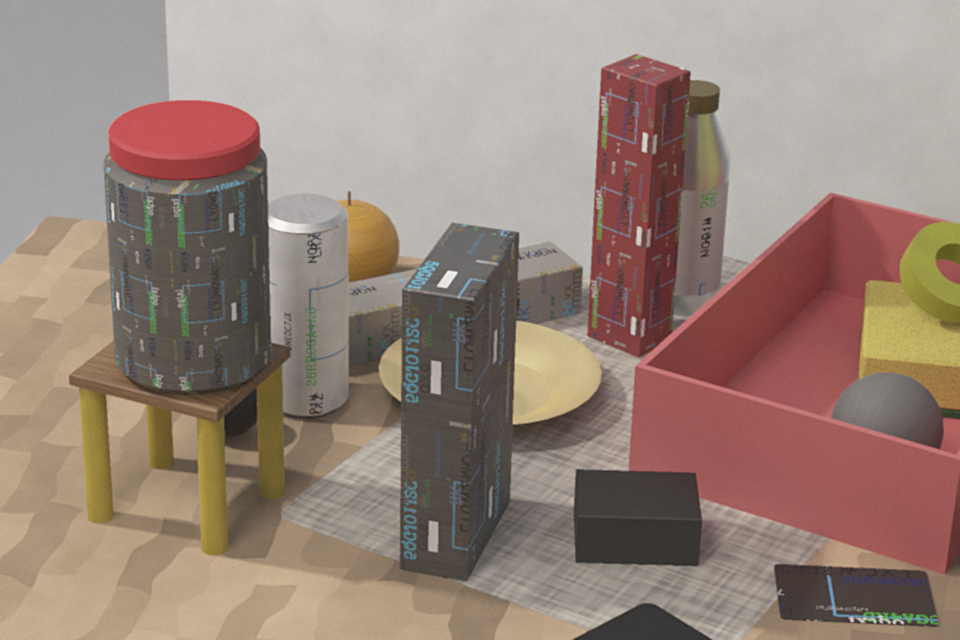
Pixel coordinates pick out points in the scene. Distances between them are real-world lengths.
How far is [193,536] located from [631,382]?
326 mm

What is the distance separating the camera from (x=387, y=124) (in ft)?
6.25

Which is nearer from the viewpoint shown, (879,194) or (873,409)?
(873,409)

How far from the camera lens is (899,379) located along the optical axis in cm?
131.7

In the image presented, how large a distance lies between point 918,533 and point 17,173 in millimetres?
2535

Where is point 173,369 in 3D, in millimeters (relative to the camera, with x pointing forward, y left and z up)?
(1212, 166, -27)

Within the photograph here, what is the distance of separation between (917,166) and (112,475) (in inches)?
30.99

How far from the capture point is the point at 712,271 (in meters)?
1.53

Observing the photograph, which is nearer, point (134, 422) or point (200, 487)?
point (200, 487)

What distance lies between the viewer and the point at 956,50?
177.1 centimetres

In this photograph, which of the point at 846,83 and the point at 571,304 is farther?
the point at 846,83

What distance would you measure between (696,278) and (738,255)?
0.38m

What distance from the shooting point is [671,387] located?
1304mm

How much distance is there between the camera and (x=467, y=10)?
6.047 ft

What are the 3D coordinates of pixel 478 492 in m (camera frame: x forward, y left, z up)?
(1.233, 0.001, -0.095)

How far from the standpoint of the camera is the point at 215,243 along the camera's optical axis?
1182 millimetres

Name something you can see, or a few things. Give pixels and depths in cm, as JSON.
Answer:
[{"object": "card", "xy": [854, 595], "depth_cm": 123.6}]

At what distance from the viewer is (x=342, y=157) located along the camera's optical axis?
75.89 inches
